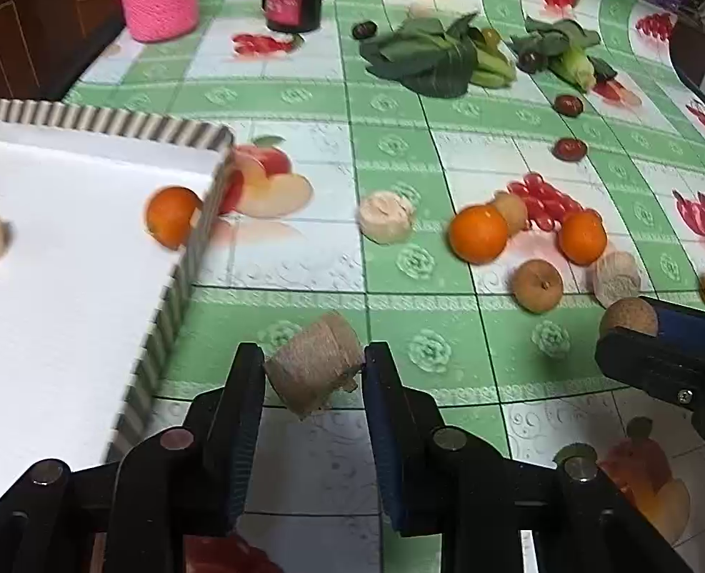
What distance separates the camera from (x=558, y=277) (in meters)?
0.205

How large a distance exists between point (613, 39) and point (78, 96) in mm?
674

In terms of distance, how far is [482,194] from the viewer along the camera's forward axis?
0.872 ft

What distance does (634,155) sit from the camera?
326 mm

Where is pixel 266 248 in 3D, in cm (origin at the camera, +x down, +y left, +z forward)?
(-2.0, 4.4, 22.4)

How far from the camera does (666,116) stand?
395 millimetres

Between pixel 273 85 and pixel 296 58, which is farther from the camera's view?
pixel 296 58

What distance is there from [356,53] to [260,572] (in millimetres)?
392

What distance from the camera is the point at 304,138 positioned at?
27.8 centimetres

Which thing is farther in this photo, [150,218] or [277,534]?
[150,218]

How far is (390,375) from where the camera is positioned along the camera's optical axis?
10.6 cm

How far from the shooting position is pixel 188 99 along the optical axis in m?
0.296

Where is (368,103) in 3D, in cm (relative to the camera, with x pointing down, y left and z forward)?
(-13.6, -1.4, 31.1)

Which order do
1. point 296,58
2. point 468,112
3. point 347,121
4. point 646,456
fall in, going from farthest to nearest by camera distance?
point 296,58
point 468,112
point 347,121
point 646,456

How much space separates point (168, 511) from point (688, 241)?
36.7 centimetres

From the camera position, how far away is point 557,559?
0.197ft

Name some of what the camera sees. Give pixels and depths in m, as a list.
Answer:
- tan cylindrical chunk (313, 363): 0.111 m

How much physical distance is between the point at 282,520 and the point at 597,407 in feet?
0.507
